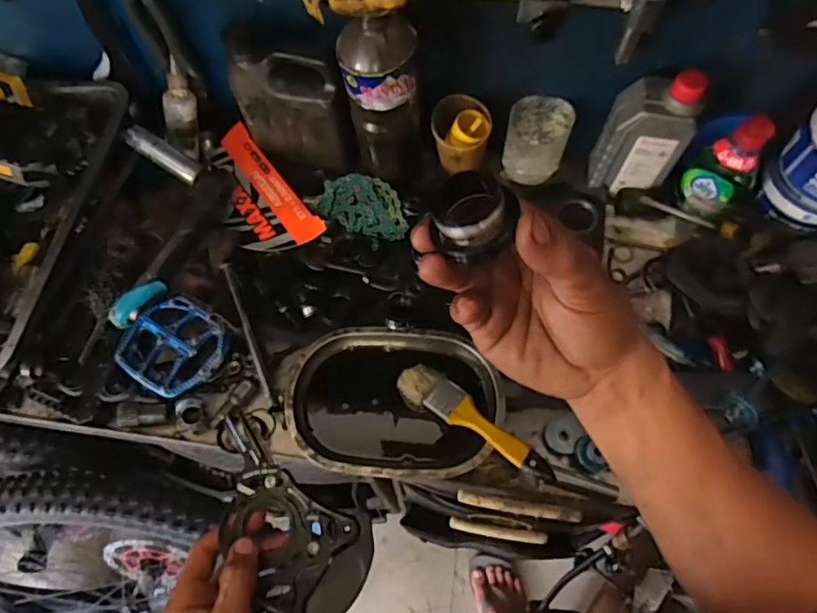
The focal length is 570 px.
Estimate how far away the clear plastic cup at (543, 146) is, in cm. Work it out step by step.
Edge pixels: (535, 95), (535, 186)
True size across the view ≈ 10.9 cm
Size in the image = 186 - 95 = 91 px
Distance from the camera = focal length * true size / size in the image = 570 * 10.9 / 91 = 68.3 cm
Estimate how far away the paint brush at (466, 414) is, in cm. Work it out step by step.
Edge pixels: (396, 383), (553, 473)
True size across the view ≈ 17.9 cm
Size in the image = sqrt((553 - 396)^2 + (473 - 383)^2) = 181 px
Distance from the camera = focal length * true size / size in the image = 570 * 17.9 / 181 = 56.4 cm
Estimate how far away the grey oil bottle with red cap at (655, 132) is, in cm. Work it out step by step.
Edge pixels: (667, 77), (614, 196)
True size across the view ≈ 14.2 cm
Size in the image = sqrt((667 - 614)^2 + (196 - 77)^2) = 130 px
Distance from the camera = focal length * true size / size in the image = 570 * 14.2 / 130 = 62.3 cm
